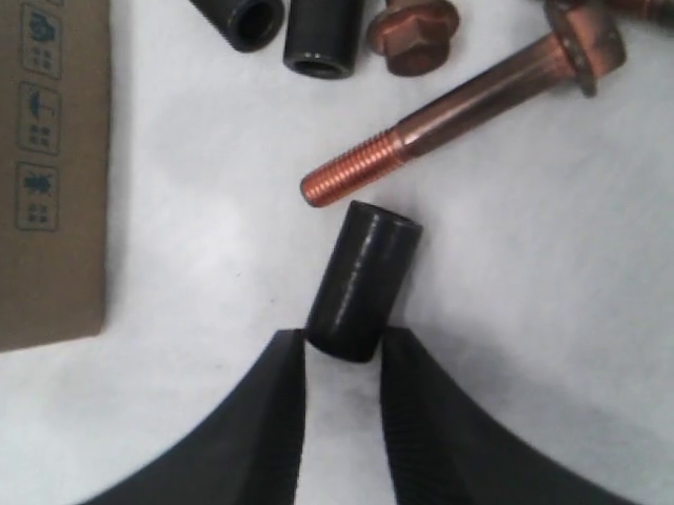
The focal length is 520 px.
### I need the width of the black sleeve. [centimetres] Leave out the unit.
1.8

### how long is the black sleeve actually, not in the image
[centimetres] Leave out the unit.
3.6

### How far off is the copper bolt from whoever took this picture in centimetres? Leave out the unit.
12.0

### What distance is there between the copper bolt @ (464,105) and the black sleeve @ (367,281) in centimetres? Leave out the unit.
4.6

